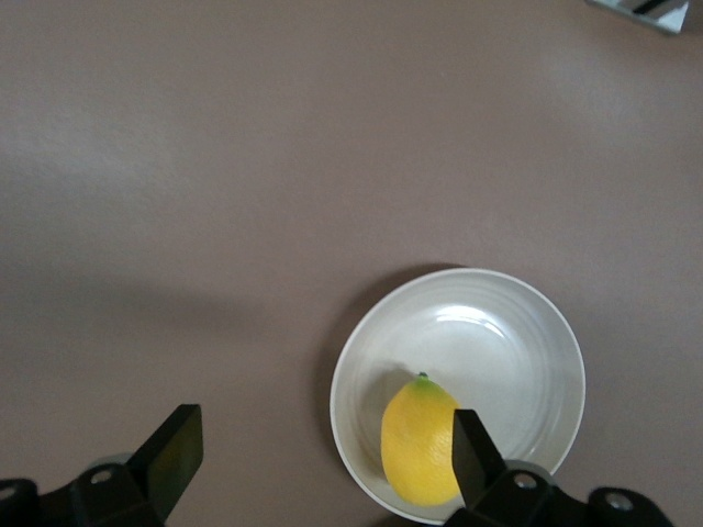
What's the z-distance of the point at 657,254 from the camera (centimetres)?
about 35.2 centimetres
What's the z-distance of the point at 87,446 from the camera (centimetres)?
about 30.8 centimetres
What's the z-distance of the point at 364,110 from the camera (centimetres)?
about 31.2 centimetres
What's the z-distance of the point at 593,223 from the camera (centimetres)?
about 34.3 centimetres
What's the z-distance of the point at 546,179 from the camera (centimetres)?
about 33.4 centimetres
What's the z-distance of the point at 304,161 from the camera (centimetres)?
about 31.0 centimetres
